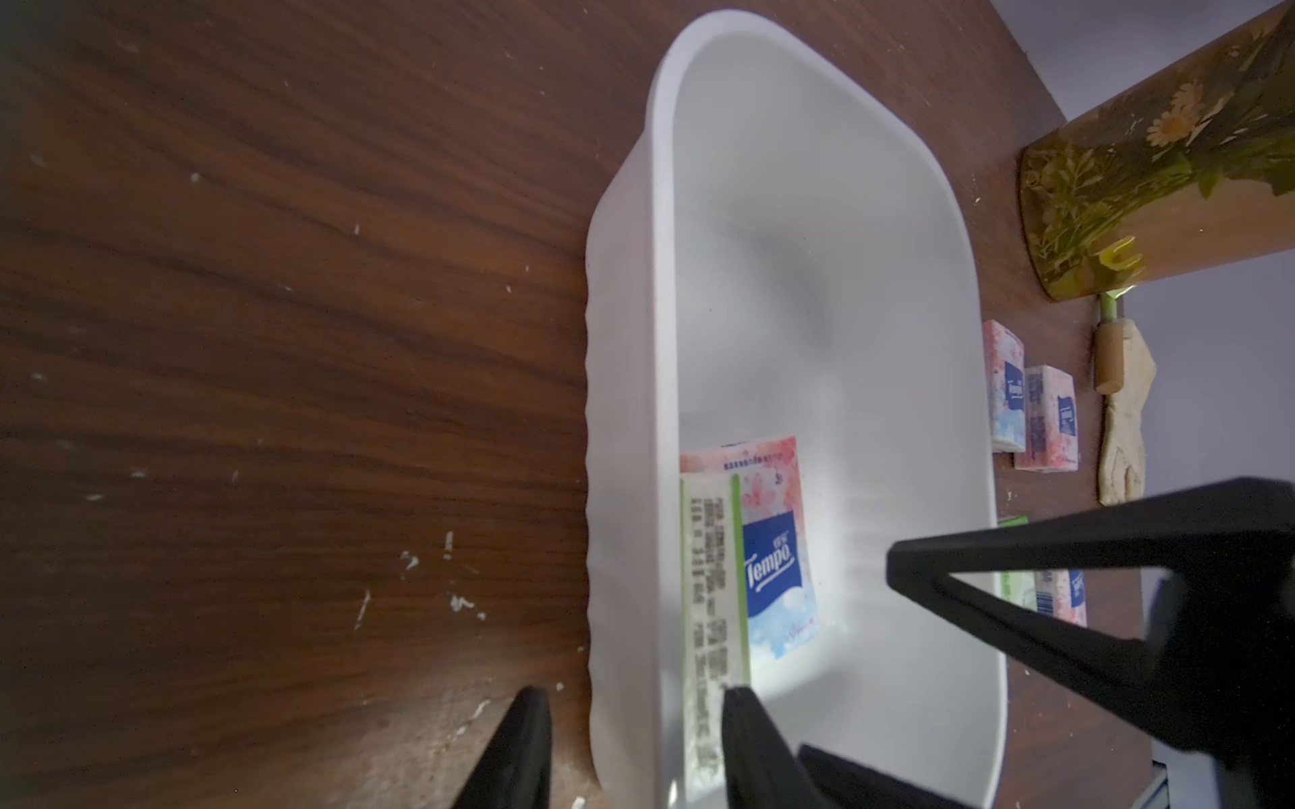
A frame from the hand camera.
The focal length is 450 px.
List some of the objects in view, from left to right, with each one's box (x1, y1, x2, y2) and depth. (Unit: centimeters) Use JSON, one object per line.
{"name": "white plastic bin", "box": [586, 11, 1006, 809], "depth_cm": 21.6}
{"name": "Tempo tissue pack", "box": [681, 438, 819, 667], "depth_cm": 16.4}
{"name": "Tempo tissue pack", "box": [983, 320, 1027, 452], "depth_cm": 28.9}
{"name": "Tempo tissue pack", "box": [1014, 365, 1080, 472], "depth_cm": 33.0}
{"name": "beige oven mitt", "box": [1099, 318, 1157, 506], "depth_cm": 48.7}

